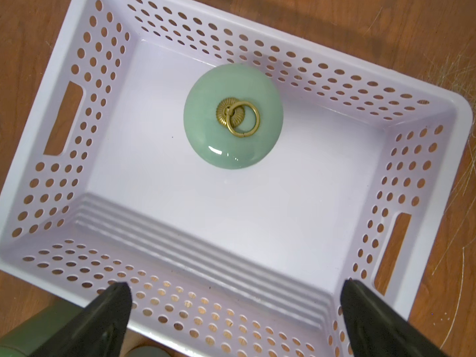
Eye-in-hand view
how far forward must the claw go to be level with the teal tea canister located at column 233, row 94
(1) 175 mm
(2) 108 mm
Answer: (2) 108 mm
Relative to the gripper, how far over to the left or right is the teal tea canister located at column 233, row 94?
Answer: Left 4 mm.
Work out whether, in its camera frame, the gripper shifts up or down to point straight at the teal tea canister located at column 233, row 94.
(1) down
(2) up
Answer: (2) up
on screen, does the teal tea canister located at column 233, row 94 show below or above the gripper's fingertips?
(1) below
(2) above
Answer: (2) above
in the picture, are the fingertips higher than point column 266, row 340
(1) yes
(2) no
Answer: (1) yes
